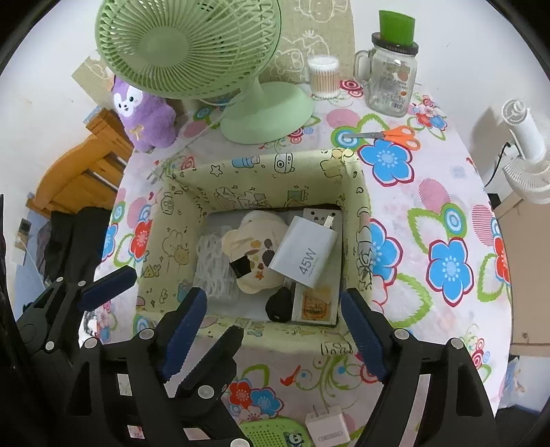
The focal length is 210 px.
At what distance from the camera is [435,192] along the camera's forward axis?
0.744 ft

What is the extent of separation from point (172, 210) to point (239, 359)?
18.9cm

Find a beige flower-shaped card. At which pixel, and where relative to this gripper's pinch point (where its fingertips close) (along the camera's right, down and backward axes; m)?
[254,248], offset (-0.020, -0.023, -0.089)

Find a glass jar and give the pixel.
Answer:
[390, 83]

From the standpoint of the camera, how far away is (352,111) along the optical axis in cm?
30.5

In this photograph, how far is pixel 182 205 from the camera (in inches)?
8.92

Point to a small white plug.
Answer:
(327, 428)

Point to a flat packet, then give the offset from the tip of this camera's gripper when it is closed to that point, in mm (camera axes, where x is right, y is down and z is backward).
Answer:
(316, 303), offset (41, 30, -68)

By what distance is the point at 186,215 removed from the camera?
23.4 cm

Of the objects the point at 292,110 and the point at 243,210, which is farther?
the point at 292,110

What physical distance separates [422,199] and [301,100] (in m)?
0.257

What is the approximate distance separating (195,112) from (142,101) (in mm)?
144

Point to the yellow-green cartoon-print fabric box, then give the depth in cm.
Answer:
(261,165), 18.4 cm

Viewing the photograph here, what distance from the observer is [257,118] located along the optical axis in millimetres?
319

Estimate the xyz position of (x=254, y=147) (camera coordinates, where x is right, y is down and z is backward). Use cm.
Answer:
(-3.1, -14.2, -32.2)

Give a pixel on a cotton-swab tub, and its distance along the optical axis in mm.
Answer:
[323, 81], 294 mm

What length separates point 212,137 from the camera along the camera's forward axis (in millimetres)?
360

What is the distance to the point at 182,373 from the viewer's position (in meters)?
0.227

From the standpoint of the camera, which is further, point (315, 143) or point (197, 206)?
point (315, 143)

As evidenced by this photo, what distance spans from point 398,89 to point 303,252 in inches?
11.51

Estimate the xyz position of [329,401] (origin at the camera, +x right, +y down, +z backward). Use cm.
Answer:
(6.4, 18.8, -18.0)

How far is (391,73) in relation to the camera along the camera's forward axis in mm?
206

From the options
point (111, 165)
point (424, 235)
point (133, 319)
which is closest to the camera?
point (424, 235)
